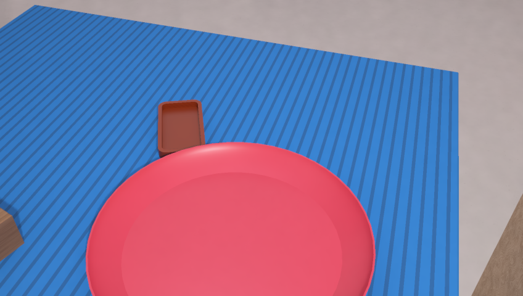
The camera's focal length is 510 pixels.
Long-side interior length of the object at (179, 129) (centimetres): 9
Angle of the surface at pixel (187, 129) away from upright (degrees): 90
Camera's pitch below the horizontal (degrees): 41
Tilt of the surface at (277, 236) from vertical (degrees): 90
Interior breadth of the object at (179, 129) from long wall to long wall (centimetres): 5
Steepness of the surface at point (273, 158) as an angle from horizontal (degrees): 40
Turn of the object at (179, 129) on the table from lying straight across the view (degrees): 82
